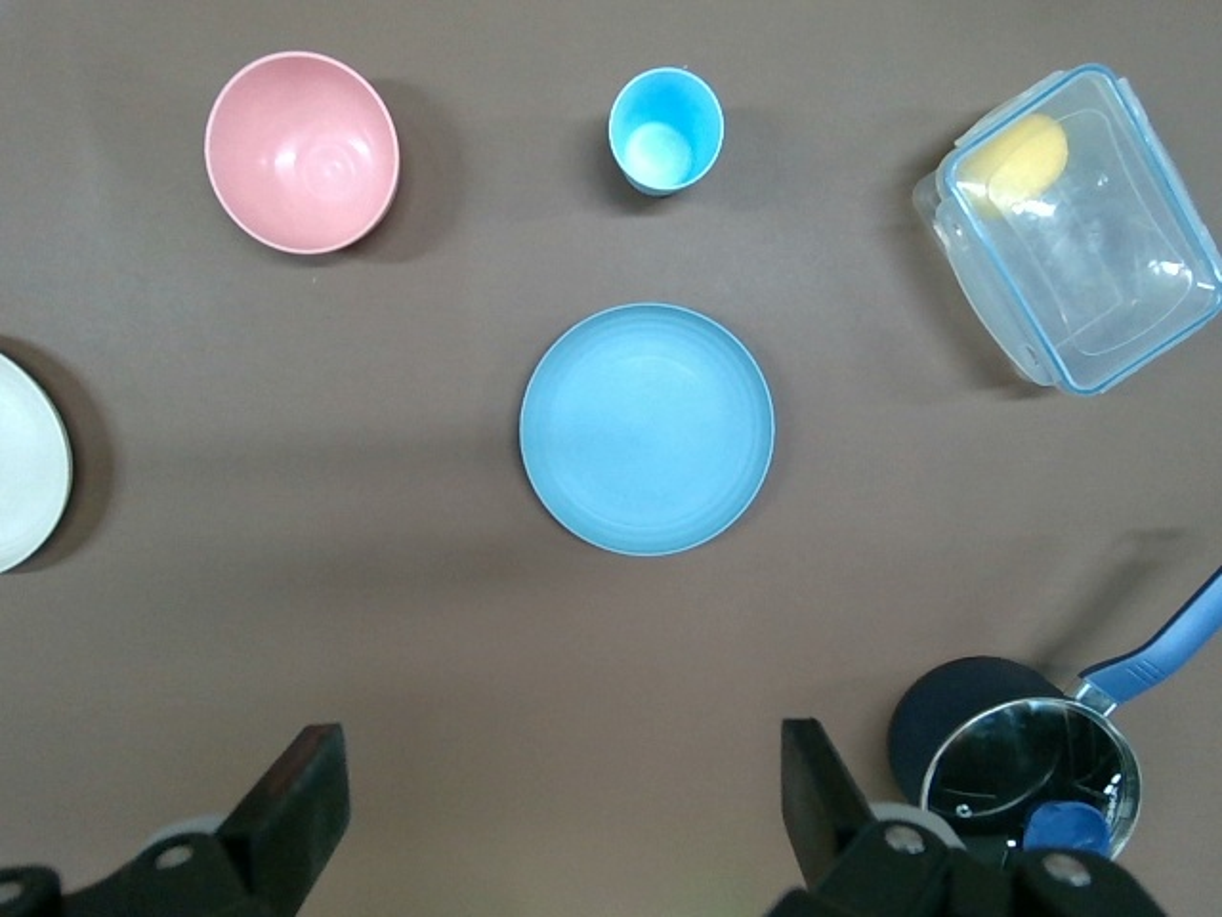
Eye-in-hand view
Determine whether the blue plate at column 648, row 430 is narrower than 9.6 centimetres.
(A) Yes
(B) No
B
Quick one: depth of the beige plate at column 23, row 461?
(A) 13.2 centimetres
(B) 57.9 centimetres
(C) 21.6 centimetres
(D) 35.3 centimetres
B
